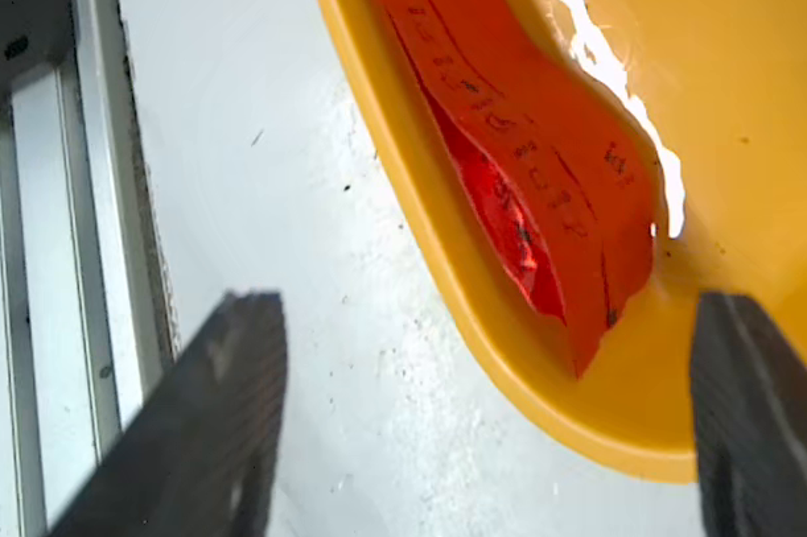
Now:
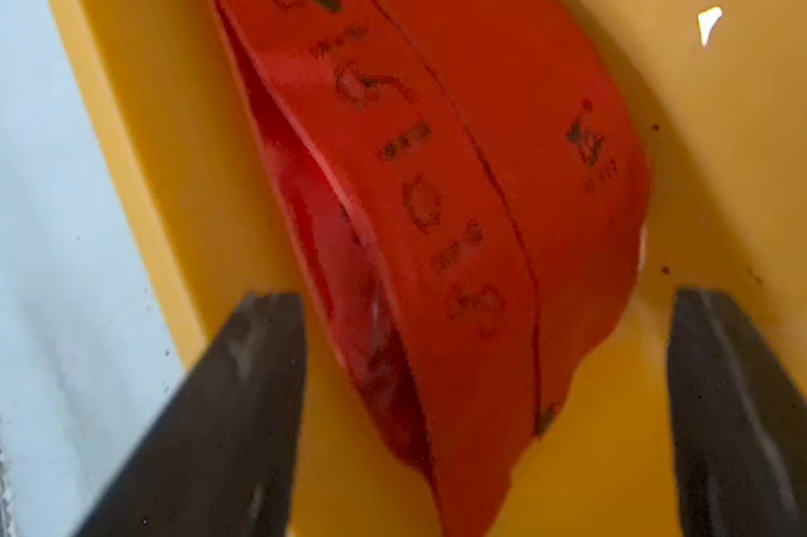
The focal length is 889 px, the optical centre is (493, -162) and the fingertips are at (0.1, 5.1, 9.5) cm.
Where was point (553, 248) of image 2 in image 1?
[607, 212]
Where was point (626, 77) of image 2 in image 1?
[630, 129]
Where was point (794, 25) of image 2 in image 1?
[727, 91]
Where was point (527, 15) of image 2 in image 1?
[571, 93]
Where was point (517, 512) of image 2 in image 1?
[603, 359]
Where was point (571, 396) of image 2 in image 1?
[624, 314]
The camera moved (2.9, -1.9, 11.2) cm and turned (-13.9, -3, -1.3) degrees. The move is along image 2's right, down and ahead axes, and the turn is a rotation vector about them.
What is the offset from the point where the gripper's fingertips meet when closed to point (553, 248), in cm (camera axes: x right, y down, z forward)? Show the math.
Same point in image 1: (607, 212)
Lens distortion: small
With the camera's turn undone = (607, 212) rotated by (13.9, 3, 1.3) degrees = (640, -18)
Shift in y = -18 - 248 = -266 px
Pixels from centre = -18 - (-162) = 144 px
Depth = (focal length * move down - pixels from centre * move ahead) / shift = (889 * (-1.9) - 144 * 11.2) / (-266) = (-1689.1 - 1612.8) / (-266) = -3301.9 / (-266) = 12.4 cm
Right of the camera ~ 0.8 cm
Down from the camera ~ 5.3 cm
From the fingertips = (right, down, depth) - fingertips = (0.8, 5.3, 12.4) - (0.1, 5.1, 9.5) = (0.7, 0.2, 2.9) cm
Between the fingers? no
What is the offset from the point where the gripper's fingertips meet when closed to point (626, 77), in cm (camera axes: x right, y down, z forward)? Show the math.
Same point in image 1: (630, 129)
Lens distortion: small, but non-square pixels can throw off triangulation
Estimated depth ~ 14.6 cm
Right of the camera ~ 2.2 cm
Down from the camera ~ 3.7 cm
From the fingertips = (right, down, depth) - fingertips = (2.2, 3.7, 14.6) - (0.1, 5.1, 9.5) = (2.1, -1.4, 5.1) cm
Between the fingers? no
